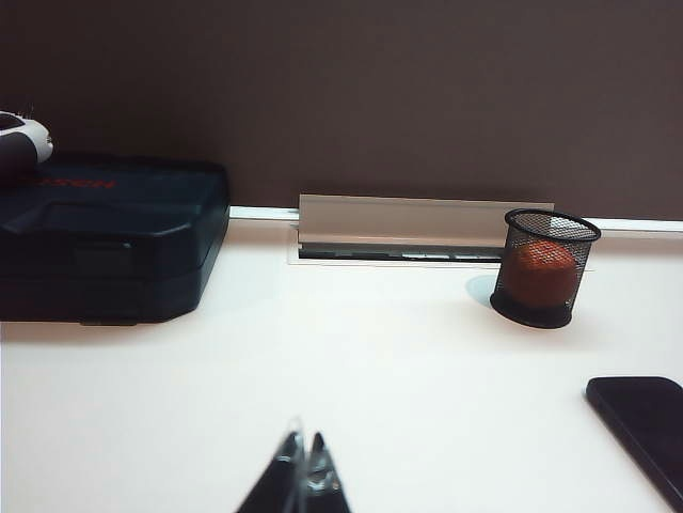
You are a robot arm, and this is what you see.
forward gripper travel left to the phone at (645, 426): 0.18 meters
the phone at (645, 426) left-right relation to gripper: right
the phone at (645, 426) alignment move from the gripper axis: 0.22 meters to the right / 0.20 meters down
